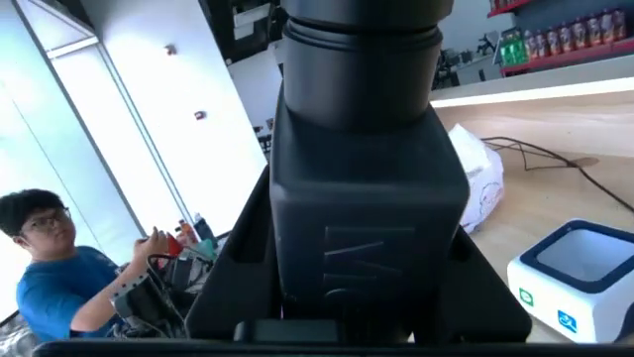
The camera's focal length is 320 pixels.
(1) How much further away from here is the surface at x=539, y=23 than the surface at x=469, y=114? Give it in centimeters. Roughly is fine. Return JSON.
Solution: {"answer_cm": 121}
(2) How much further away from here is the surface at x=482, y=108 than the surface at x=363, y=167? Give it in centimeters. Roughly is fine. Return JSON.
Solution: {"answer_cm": 74}
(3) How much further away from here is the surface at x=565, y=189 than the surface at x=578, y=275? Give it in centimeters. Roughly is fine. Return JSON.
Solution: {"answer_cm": 24}
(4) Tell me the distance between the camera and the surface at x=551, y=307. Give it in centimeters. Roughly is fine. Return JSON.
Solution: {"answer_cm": 29}
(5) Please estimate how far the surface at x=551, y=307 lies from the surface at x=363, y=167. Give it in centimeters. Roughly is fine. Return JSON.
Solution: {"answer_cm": 32}
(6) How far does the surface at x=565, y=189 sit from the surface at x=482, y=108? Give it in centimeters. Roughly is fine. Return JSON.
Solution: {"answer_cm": 34}
